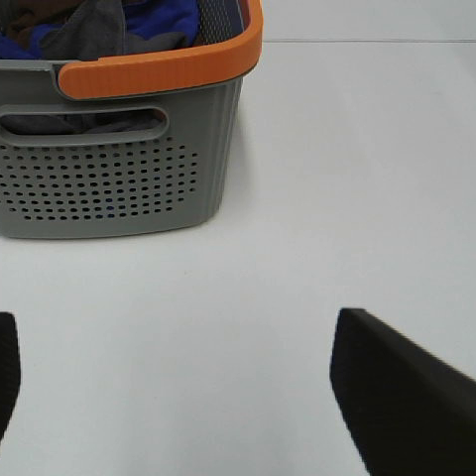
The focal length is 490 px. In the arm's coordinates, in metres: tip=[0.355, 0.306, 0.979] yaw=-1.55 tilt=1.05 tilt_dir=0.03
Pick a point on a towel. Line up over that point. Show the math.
Towel: at (92, 34)
Going straight down, the gripper lands: below the image
Error right in the image ≈ -0.073 m
Error up in the image ≈ 0.363 m
Image right, in the arm's axes = (cos(yaw), sin(yaw)) = (cos(-1.55), sin(-1.55)) = (0.021, -1.000)
Image up, in the arm's axes = (-sin(yaw), cos(yaw)) = (1.000, 0.021)
Move = error right × image right + error up × image up = -0.073 × (0.021, -1.000) + 0.363 × (1.000, 0.021) = (0.361, 0.081) m
New position = tip + move = (0.355, 0.306) + (0.361, 0.081) = (0.716, 0.387) m
Distance to move = √(0.361² + 0.081²) = 0.370 m
Lined up already (within 0.02 m)? 0.370 ≥ 0.02, so no
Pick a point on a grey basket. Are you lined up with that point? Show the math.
Grey basket: at (108, 189)
Going straight down, the gripper lands: below the image
Error right in the image ≈ -0.052 m
Error up in the image ≈ 0.221 m
Image right, in the arm's axes = (cos(yaw), sin(yaw)) = (cos(-1.55), sin(-1.55)) = (0.021, -1.000)
Image up, in the arm's axes = (-sin(yaw), cos(yaw)) = (1.000, 0.021)
Move = error right × image right + error up × image up = -0.052 × (0.021, -1.000) + 0.221 × (1.000, 0.021) = (0.220, 0.057) m
New position = tip + move = (0.355, 0.306) + (0.220, 0.057) = (0.575, 0.363) m
Distance to move = √(0.220² + 0.057²) = 0.227 m
Lined up (within 0.02 m)? 0.227 ≥ 0.02, so no
